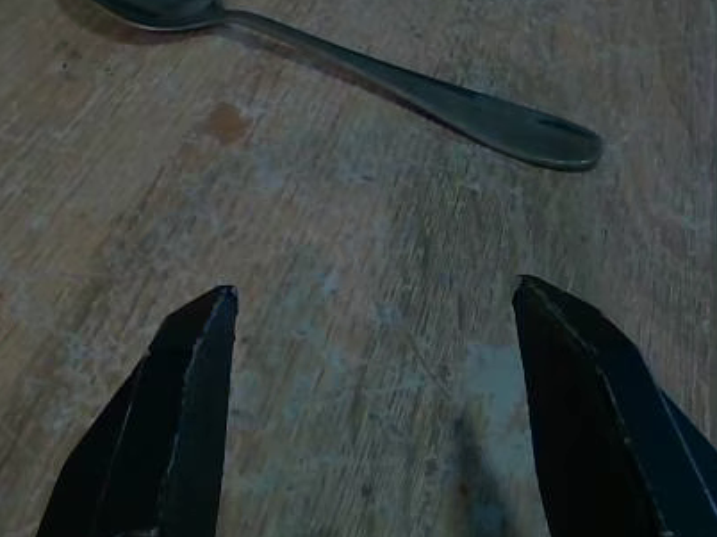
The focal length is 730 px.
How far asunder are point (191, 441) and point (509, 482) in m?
0.073

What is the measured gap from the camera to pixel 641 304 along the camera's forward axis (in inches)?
6.25

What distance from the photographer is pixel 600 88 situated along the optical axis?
20.2 cm

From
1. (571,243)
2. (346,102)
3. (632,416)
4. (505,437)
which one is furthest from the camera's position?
(346,102)

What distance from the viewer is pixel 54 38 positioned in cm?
22.1

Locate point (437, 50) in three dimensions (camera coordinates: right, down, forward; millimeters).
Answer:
(24, -65, 213)

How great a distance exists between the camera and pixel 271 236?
171mm

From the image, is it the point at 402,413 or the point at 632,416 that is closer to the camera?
the point at 632,416

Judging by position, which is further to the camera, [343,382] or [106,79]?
[106,79]

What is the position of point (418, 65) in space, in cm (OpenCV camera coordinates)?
(1.7, -6.0, 20.9)

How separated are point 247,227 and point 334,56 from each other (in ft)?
0.216

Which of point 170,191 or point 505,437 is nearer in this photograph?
point 505,437

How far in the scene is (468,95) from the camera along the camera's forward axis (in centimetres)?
19.7

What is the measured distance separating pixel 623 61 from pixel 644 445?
0.532ft

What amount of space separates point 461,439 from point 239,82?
0.399 feet

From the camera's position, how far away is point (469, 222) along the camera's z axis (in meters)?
0.173

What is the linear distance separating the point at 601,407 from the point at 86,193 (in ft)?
0.465

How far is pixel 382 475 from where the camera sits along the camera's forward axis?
0.445 ft

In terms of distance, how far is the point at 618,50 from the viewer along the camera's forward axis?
212 mm

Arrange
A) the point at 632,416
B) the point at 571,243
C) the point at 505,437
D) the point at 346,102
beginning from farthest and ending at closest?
the point at 346,102 > the point at 571,243 > the point at 505,437 > the point at 632,416

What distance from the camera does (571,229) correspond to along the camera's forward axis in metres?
0.171

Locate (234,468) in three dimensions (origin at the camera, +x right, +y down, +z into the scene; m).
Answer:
(-0.024, 0.038, 0.138)

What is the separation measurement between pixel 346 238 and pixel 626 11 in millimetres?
126
